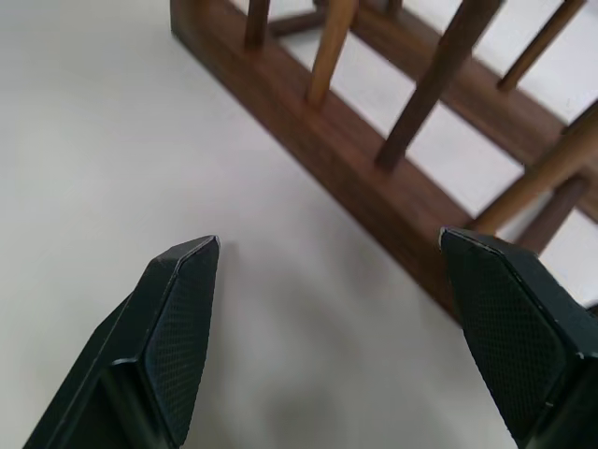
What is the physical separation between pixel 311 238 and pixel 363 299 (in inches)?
1.03

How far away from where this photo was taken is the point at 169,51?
166 mm

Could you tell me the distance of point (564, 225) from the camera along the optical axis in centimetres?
15.5

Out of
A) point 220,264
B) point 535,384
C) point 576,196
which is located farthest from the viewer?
point 576,196

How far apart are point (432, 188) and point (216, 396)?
94 millimetres

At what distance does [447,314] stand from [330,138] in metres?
0.07

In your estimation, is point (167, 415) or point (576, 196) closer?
point (167, 415)

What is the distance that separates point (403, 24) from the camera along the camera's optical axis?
199 mm

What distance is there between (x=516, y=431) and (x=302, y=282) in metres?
0.06

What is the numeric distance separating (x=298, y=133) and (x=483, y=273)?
0.275 feet

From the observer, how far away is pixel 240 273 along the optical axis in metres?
0.11

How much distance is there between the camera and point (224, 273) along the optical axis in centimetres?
11.1

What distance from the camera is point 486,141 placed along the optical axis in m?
0.18

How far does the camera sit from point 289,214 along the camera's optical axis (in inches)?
5.01

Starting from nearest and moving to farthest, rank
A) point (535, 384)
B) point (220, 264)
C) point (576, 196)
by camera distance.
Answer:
point (535, 384) < point (220, 264) < point (576, 196)

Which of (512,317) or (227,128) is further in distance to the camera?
(227,128)

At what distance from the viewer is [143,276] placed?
0.07 metres

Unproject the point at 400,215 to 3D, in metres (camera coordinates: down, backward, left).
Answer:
(-0.003, -0.118, -0.034)

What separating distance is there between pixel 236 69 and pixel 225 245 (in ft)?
0.26

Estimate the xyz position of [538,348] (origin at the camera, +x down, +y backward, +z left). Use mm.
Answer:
(21, -62, -41)

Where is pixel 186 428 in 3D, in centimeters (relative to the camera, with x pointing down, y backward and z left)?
(4.0, -7.2, 2.1)

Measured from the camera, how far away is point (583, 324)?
0.194 ft

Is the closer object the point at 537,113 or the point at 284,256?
the point at 284,256
